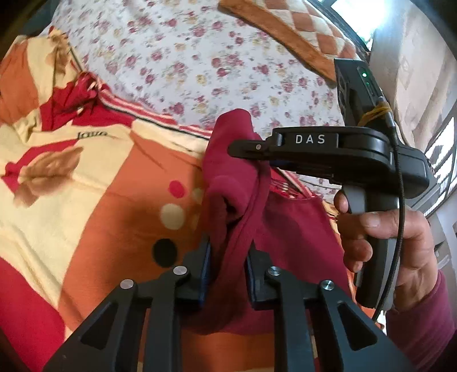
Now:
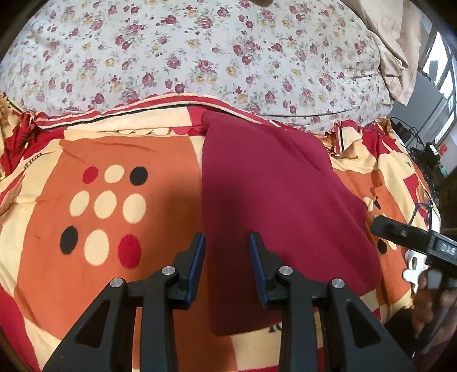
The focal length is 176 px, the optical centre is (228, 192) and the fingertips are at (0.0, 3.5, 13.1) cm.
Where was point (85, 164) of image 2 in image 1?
[166, 174]
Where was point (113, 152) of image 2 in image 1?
[195, 173]
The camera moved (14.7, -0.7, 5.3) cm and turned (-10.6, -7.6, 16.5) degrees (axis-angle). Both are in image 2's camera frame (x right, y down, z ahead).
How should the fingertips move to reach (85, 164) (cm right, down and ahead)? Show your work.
In image 1: (166, 174)
Lens distortion: too large to triangulate
Estimated depth ≈ 19.3 cm
Right of the camera ≈ -21.1 cm
Down from the camera ≈ -4.0 cm
Offset = (right, down, depth) - fingertips = (-21.1, -4.0, 19.3) - (0.0, 3.5, 13.1) = (-21.1, -7.5, 6.2) cm
If I closed now, would that point be between the fingertips? no
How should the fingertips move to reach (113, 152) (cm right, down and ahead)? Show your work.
In image 1: (195, 173)
Lens distortion: too large to triangulate
Estimated depth ≈ 22.3 cm
Right of the camera ≈ -17.7 cm
Down from the camera ≈ -6.1 cm
Offset = (right, down, depth) - fingertips = (-17.7, -6.1, 22.3) - (0.0, 3.5, 13.1) = (-17.7, -9.6, 9.2) cm
If I closed now, would that point be between the fingertips? no
